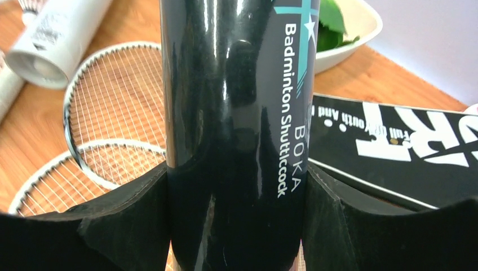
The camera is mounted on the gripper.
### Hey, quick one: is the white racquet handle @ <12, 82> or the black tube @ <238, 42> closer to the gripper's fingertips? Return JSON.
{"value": "black tube"}

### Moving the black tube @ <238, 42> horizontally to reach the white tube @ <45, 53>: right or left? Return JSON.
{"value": "left"}

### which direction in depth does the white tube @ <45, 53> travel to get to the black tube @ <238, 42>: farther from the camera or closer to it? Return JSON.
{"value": "closer"}

